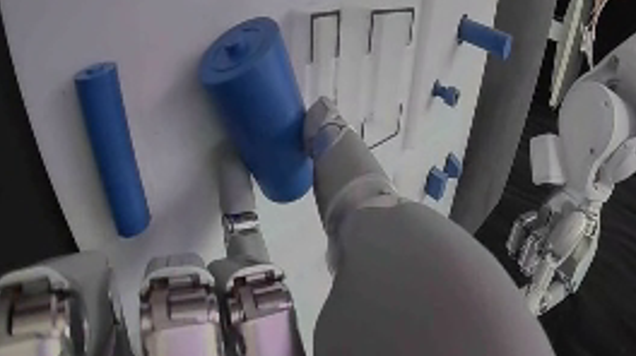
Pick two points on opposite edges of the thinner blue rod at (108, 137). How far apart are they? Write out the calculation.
True size ≈ 5.1 cm
Edges: (93, 67), (131, 236)
Apparent size = sqrt((131 - 93)^2 + (236 - 67)^2) = 173 px
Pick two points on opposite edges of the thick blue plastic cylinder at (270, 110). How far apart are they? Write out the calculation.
True size ≈ 3.1 cm
Edges: (224, 126), (301, 100)
Apparent size = sqrt((301 - 224)^2 + (126 - 100)^2) = 81 px
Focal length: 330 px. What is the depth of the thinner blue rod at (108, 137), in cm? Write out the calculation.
Distance = focal length * true size / apparent size = 330 * 5.1 / 173 = 9.7 cm
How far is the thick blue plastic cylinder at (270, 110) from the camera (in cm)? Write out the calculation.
Distance = focal length * true size / apparent size = 330 * 3.1 / 81 = 12.6 cm
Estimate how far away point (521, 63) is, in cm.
44.8
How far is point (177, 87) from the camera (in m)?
0.11
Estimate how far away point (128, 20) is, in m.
0.09
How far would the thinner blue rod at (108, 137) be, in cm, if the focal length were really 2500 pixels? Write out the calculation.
Distance = focal length * true size / apparent size = 2500 * 5.1 / 173 = 73.7 cm
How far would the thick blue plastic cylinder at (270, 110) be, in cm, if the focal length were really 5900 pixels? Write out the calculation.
Distance = focal length * true size / apparent size = 5900 * 3.1 / 81 = 225.8 cm
